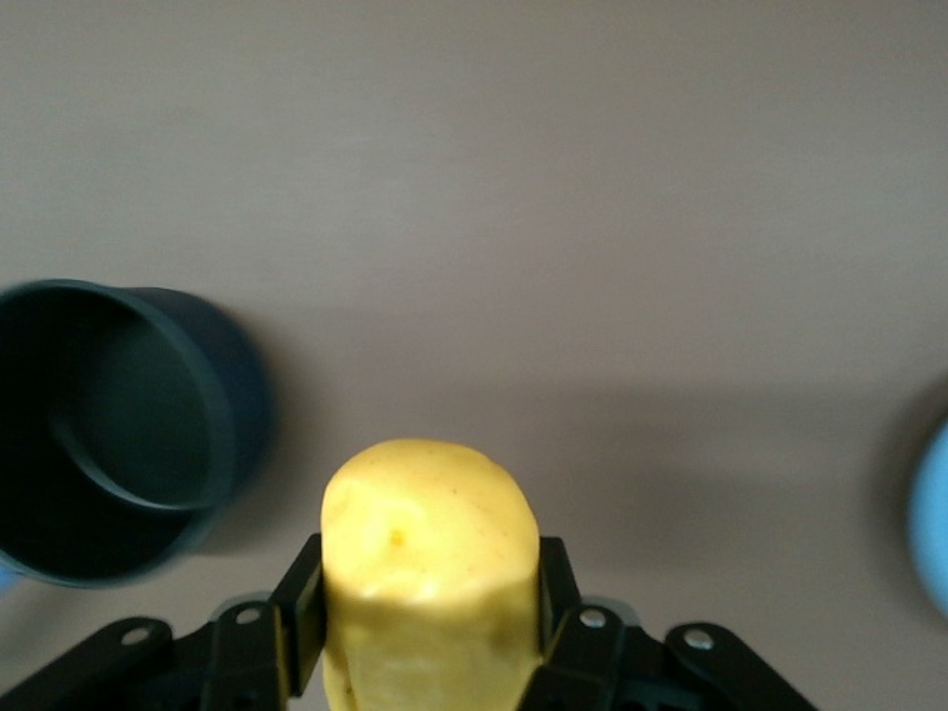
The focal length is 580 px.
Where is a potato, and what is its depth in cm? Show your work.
Position in the image: (430, 529)
Edges: (325, 575), (536, 575)
Size in the image = 536 − 325 = 211 px
Physical size ≈ 5.0 cm
Depth = focal length × physical size / size in the image = 580 × 5.0 / 211 = 13.7 cm
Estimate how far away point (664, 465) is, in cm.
37.2
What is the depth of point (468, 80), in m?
0.350
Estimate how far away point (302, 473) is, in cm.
38.8
